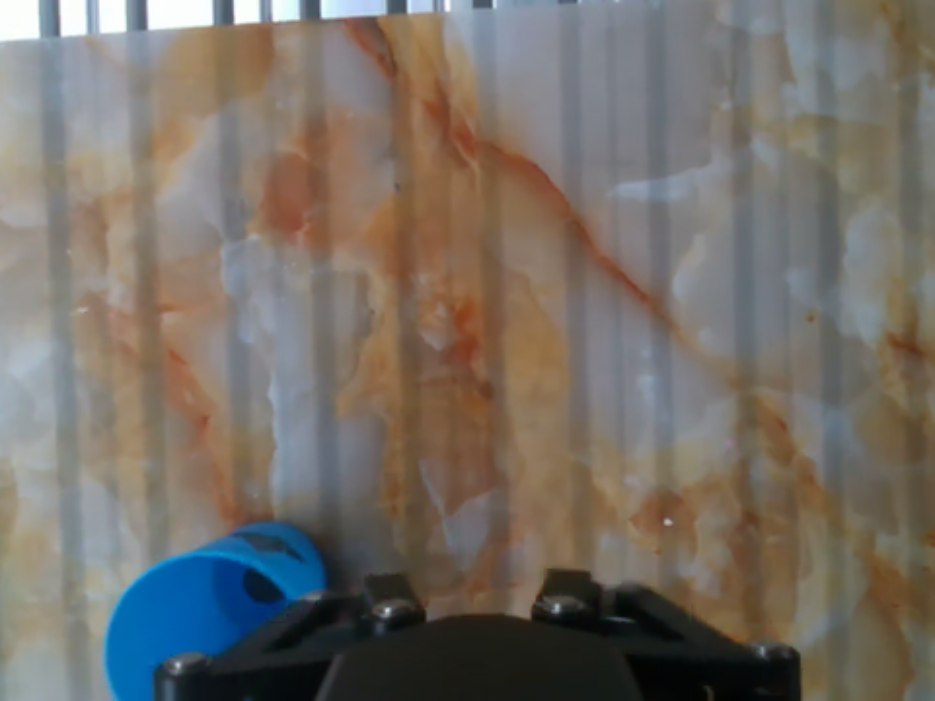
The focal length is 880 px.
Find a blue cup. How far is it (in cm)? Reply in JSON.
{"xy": [215, 608], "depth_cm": 39.8}
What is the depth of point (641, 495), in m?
0.417
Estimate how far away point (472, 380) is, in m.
0.413
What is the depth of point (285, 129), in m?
0.408
